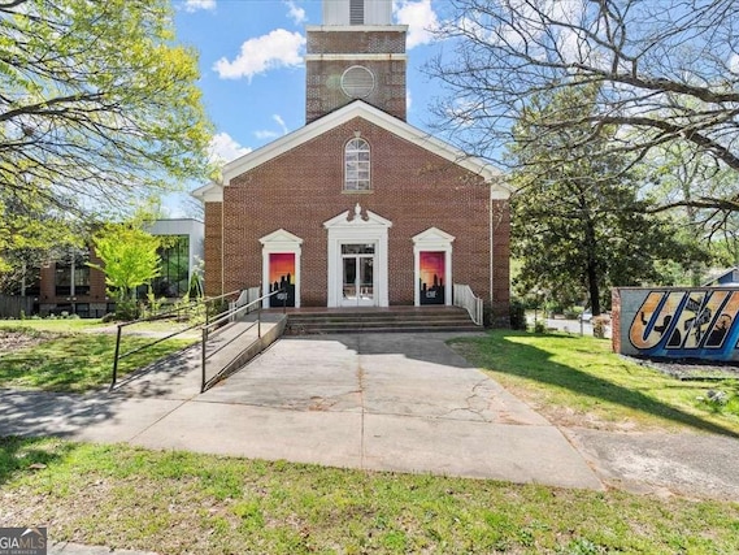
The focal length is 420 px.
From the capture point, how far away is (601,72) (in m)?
6.00

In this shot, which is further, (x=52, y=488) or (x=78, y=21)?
(x=78, y=21)

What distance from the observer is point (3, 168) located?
10.7 metres

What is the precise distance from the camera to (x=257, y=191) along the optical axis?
17740mm

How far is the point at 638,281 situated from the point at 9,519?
25392mm

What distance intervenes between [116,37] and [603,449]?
36.7ft

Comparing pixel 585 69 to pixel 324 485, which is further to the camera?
pixel 585 69

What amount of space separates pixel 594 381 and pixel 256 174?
14.7m

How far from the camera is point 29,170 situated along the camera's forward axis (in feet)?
36.5

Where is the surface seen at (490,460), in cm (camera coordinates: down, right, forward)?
(186, 123, 428)

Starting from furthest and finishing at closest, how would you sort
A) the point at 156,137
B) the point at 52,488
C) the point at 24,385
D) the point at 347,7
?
the point at 347,7 > the point at 156,137 > the point at 24,385 > the point at 52,488

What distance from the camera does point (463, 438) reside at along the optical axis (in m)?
4.89

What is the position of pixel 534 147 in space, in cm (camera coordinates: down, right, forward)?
(-236, 300, 762)

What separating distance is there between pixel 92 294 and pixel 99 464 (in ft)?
113

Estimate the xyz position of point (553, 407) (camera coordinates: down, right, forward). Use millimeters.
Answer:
(1932, 2745, 6234)

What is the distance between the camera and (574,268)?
2279 centimetres

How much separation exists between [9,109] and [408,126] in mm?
12793

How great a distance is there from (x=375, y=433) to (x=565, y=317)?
47037 mm

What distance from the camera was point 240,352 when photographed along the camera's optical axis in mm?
8972

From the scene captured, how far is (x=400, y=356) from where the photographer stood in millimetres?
10024

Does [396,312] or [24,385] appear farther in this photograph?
[396,312]

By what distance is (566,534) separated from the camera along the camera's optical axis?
9.87 ft

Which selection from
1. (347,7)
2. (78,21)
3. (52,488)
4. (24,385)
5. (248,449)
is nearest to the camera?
(52,488)
